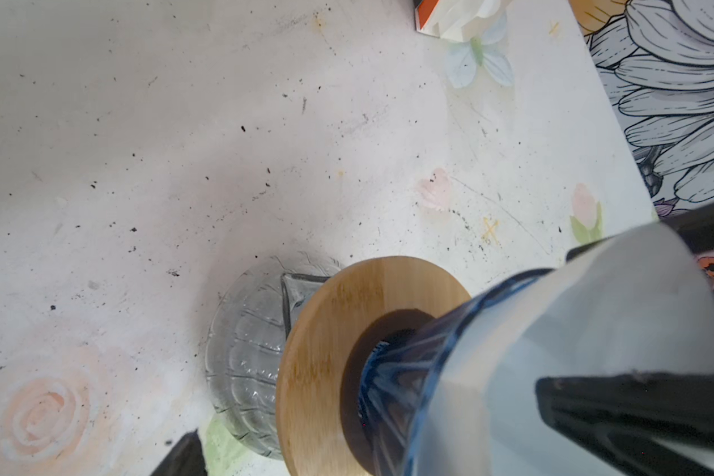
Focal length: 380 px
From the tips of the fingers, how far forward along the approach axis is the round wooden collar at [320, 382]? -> Approximately 0.037 meters.
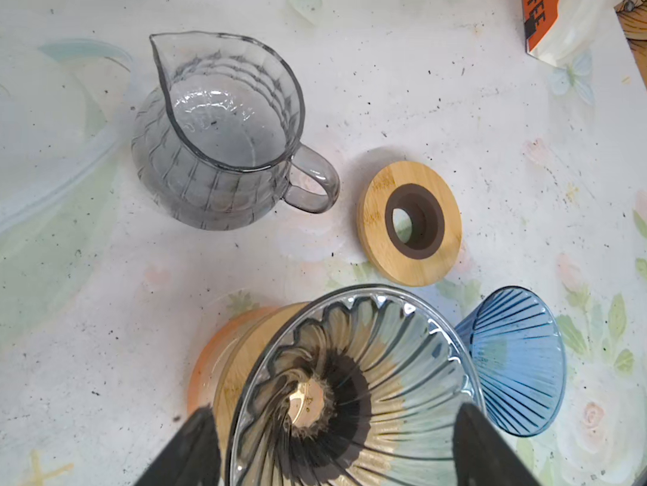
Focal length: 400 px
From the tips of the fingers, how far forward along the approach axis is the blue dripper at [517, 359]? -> Approximately 0.174 meters.
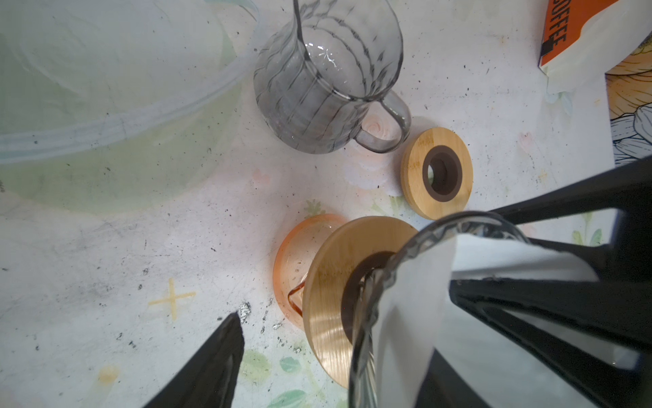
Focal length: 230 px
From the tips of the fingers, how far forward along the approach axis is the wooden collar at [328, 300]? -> Approximately 0.030 meters.
